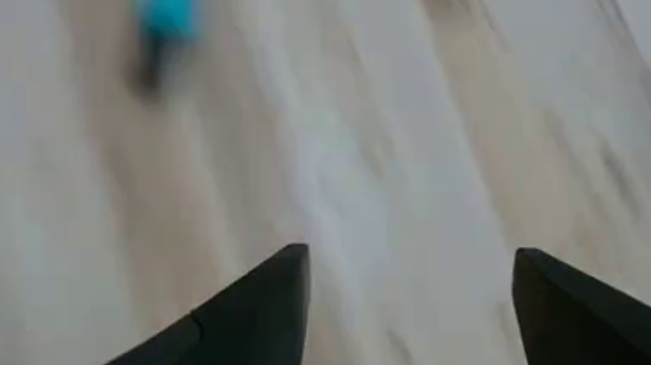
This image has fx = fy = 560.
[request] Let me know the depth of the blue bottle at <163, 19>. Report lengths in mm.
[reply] approximately 254 millimetres
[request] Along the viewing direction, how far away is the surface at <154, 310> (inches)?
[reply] approximately 9.3 inches
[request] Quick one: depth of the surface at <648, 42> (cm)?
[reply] approximately 32.8 centimetres
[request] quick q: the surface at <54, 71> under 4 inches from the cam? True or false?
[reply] false
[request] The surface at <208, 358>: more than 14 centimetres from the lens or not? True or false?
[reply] false
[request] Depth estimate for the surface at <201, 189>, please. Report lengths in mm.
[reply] approximately 249 millimetres
